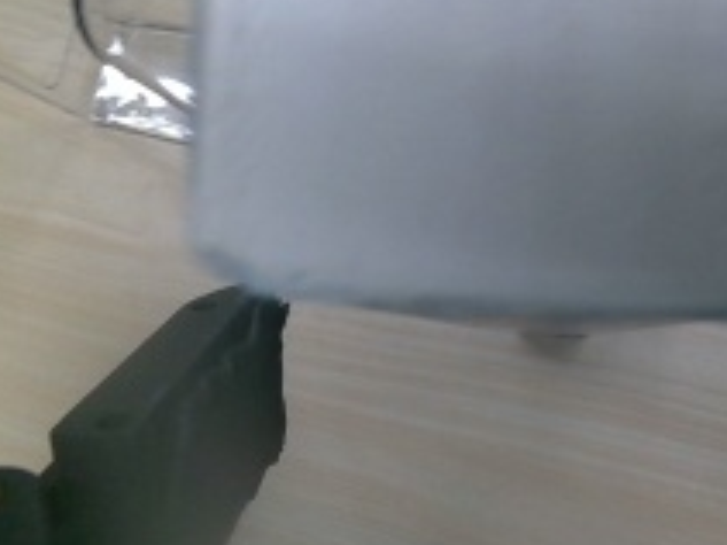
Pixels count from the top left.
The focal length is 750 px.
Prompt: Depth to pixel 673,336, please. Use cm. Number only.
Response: 25.5

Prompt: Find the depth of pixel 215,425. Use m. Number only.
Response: 0.081

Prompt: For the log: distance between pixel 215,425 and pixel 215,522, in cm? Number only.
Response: 1.1

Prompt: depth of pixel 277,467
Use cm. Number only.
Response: 29.0

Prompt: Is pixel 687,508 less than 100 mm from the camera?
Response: No.

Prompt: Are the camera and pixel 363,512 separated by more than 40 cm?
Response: No.

